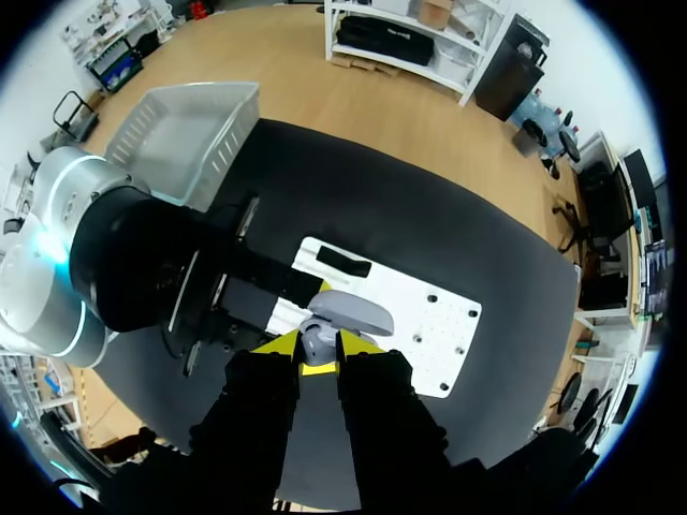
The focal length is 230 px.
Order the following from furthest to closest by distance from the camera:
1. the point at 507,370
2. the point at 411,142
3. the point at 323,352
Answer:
the point at 411,142 → the point at 507,370 → the point at 323,352

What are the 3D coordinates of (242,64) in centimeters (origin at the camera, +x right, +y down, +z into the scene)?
(-76.8, -164.8, 139.7)

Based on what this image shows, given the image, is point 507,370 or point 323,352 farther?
point 507,370

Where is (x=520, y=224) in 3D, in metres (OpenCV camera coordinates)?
(0.376, -0.051, 0.328)

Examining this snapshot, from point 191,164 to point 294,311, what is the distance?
33.0 centimetres

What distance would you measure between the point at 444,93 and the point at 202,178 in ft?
6.370

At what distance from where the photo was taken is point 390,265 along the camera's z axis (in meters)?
0.312

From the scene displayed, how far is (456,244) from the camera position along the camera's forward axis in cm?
31.9

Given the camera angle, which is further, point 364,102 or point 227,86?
point 364,102

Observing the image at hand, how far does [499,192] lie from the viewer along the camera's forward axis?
117.1cm

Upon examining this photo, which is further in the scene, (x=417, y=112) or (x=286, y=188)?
(x=417, y=112)

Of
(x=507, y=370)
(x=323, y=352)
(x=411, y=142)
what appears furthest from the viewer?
(x=411, y=142)

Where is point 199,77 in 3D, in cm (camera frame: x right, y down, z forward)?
(-120.6, -161.1, 138.7)

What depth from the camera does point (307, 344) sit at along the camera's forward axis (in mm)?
108

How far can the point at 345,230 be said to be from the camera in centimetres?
32.1

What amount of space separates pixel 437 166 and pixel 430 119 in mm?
413

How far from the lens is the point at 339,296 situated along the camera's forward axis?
115mm

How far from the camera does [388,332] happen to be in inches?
4.45

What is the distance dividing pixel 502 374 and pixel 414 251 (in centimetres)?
29.5

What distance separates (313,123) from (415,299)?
1.305m

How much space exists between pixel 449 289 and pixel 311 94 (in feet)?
5.062

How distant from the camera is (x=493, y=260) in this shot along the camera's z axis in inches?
12.35

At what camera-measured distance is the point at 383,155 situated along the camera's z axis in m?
0.349
